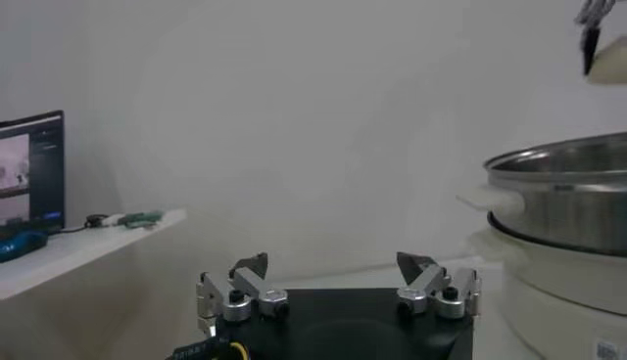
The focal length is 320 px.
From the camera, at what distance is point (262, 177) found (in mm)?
711

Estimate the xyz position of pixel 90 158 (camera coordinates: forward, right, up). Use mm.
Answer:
(759, -538, 57)

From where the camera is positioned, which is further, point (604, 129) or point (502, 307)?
point (604, 129)

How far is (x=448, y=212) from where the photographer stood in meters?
0.672

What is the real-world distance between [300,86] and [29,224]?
1.984 ft

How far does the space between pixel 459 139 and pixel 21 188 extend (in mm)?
897

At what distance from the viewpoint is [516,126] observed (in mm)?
631

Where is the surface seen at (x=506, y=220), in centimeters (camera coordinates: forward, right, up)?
(36.1, 21.4, -4.2)

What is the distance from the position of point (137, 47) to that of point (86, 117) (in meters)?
0.208

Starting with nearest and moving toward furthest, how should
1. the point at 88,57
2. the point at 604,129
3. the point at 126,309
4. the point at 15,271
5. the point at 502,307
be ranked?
the point at 15,271 → the point at 502,307 → the point at 604,129 → the point at 88,57 → the point at 126,309

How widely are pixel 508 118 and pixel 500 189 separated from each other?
356 mm

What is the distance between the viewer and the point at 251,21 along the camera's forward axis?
670 mm

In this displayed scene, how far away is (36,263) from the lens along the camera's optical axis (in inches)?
14.73

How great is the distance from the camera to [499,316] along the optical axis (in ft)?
1.460

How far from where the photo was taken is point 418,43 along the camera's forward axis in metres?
0.633

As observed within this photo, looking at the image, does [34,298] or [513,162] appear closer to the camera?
[513,162]

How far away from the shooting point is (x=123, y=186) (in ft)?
2.482

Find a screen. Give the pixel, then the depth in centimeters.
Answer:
(31, 161), 65.5 centimeters
